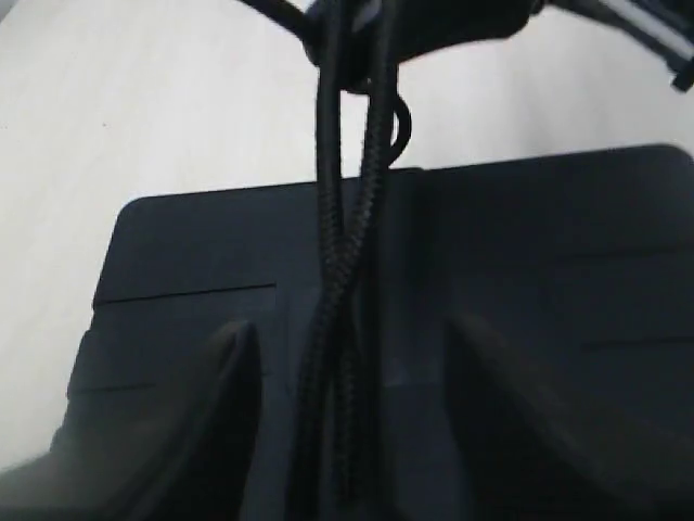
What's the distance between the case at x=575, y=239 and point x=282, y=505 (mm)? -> The distance is about 144 millimeters.
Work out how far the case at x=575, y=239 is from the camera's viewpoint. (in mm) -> The case at x=575, y=239 sits about 211 millimeters away.
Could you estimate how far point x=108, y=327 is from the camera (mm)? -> I'd say 217 millimeters.
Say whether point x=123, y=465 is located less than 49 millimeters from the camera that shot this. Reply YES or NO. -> NO
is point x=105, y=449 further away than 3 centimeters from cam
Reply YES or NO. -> YES
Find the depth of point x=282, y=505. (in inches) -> Estimated at 6.6 inches.
